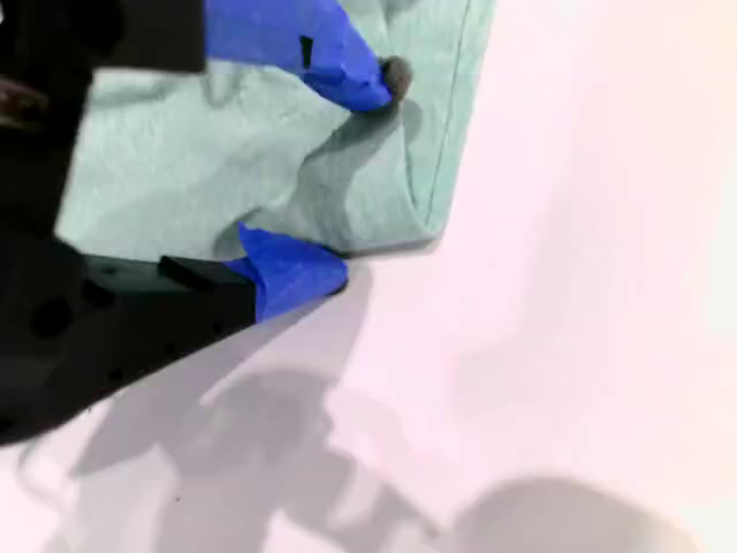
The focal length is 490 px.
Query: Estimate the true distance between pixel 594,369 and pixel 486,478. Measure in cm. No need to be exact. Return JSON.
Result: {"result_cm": 4}
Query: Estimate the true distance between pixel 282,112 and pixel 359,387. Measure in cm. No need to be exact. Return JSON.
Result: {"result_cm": 9}
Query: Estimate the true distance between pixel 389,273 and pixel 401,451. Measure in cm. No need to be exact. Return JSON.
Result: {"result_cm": 5}
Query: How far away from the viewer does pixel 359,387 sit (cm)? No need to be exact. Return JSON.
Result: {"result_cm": 14}
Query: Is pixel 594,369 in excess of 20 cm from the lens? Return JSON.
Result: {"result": false}
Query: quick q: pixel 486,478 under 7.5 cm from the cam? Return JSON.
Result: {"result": false}
